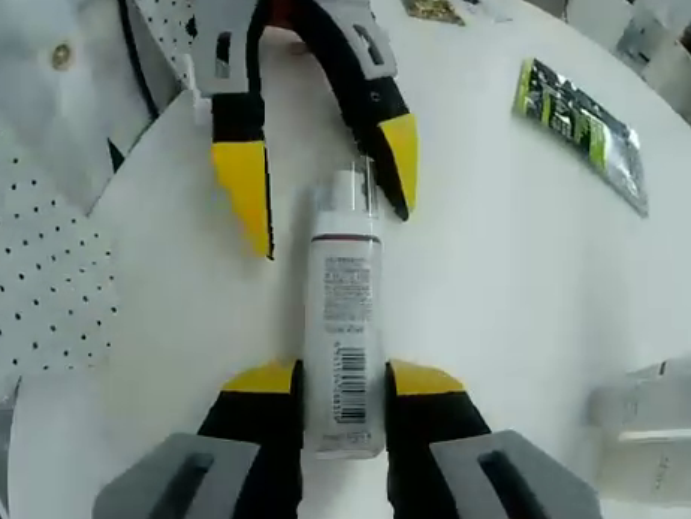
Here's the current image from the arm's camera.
Query: How distant is the spot at pixel <415, 389> from the spot at pixel <373, 275>, in mm? Return JSON.
Result: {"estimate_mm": 50}
Query: How distant is the spot at pixel <542, 29> from the spot at pixel <232, 361>, in mm? Return JSON.
Result: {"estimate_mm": 501}
Query: How distant is the spot at pixel <272, 281> from the spot at pixel <196, 192>, in mm? Return JSON.
Result: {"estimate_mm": 69}
Query: What's the z-distance of the spot at pixel <542, 29> from the camera, in mm? Return JSON.
Result: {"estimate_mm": 282}
Query: Estimate the distance from the camera to the spot at pixel <196, 192>. Report lengths in mm. Return JSON.
Result: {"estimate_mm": 161}
Query: What distance is the spot at pixel <272, 281> from the camera at, in mm? Return JSON.
Result: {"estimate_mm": 150}
